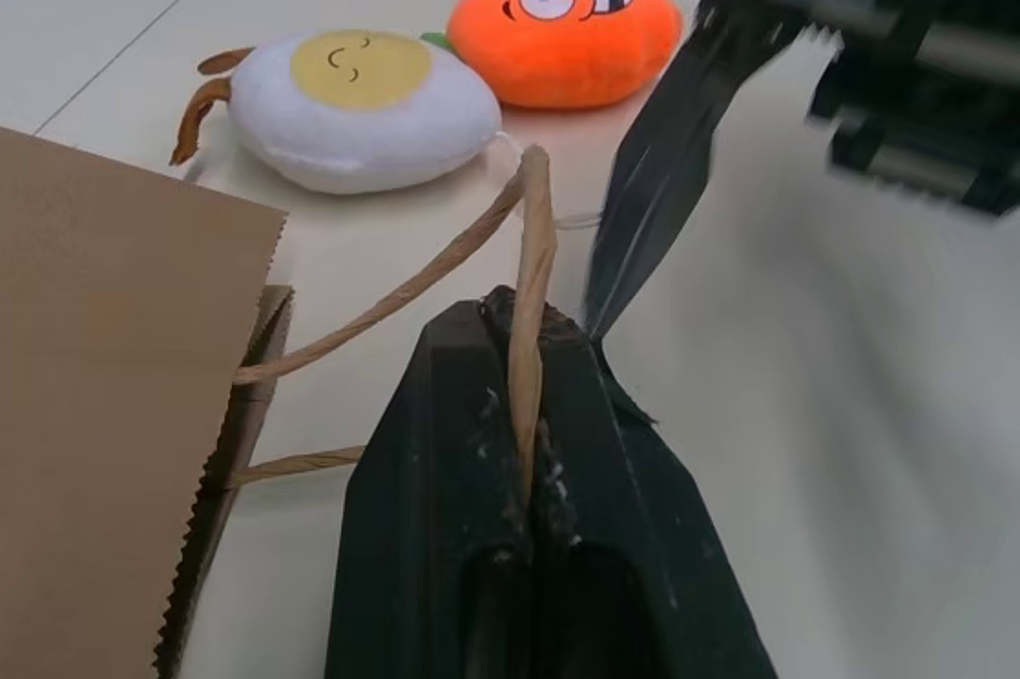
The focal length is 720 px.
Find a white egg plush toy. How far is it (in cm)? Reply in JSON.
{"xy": [353, 112], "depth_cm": 23.3}
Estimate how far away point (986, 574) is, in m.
0.150
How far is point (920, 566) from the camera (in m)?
0.152
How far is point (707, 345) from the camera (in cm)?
20.0
